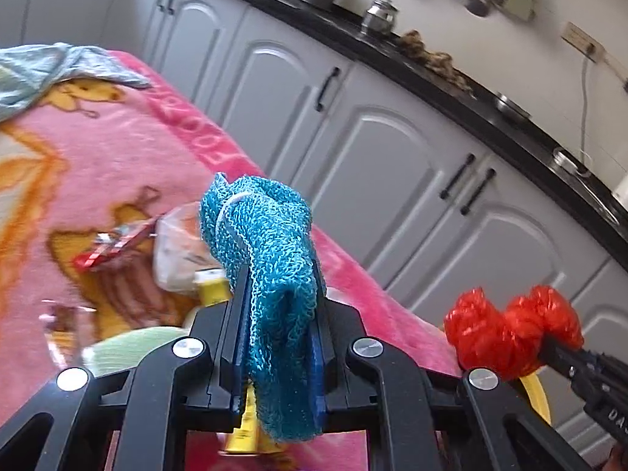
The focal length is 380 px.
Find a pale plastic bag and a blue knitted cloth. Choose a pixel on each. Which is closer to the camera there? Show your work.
Pale plastic bag: pixel (180, 247), depth ≈ 26.3 cm
Blue knitted cloth: pixel (254, 220), depth ≈ 11.4 cm
Comparison: 11.4 < 26.3
Closer: blue knitted cloth
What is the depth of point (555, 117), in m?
1.015
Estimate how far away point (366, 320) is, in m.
0.362
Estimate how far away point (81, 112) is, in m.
0.458
